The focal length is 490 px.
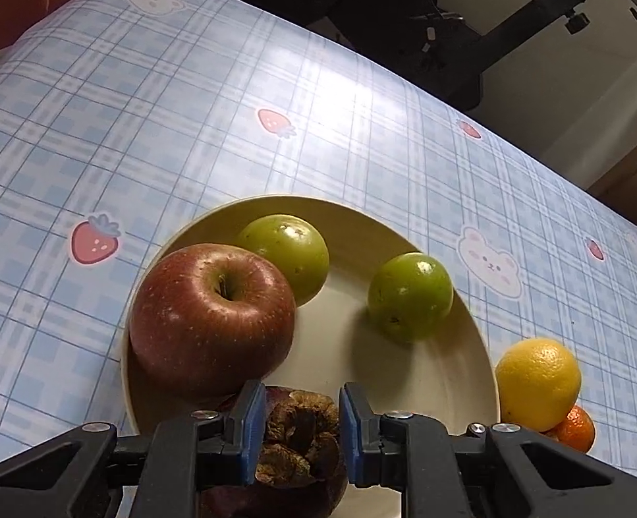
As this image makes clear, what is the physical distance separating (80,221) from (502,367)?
0.795 feet

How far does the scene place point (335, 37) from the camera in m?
1.230

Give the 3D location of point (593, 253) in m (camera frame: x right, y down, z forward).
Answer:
(0.281, -0.008, 0.447)

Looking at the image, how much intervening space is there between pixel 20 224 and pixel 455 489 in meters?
0.225

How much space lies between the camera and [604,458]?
0.304m

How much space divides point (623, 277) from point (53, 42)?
22.19 inches

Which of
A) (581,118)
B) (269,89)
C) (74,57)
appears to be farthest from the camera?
(581,118)

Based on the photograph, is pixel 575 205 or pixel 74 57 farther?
pixel 575 205

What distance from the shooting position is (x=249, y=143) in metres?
0.307

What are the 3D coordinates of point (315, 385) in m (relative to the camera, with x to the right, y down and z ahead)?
(-0.001, 0.061, 0.232)

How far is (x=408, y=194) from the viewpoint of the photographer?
35.1cm

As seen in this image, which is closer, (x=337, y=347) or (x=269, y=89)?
(x=337, y=347)

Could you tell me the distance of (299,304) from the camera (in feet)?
0.754

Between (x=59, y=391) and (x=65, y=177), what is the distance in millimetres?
115

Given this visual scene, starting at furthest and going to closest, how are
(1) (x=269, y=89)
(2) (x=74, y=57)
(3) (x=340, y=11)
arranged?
(3) (x=340, y=11) → (1) (x=269, y=89) → (2) (x=74, y=57)

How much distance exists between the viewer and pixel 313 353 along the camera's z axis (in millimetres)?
241

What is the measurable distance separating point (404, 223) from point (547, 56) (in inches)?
42.41

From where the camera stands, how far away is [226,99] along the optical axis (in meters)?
0.320

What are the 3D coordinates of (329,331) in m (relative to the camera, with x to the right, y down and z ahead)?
(0.006, 0.037, 0.253)

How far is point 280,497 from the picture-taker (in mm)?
137

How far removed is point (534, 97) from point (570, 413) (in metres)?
1.158

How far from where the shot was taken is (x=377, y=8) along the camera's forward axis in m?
0.992

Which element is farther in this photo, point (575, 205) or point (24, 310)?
point (575, 205)
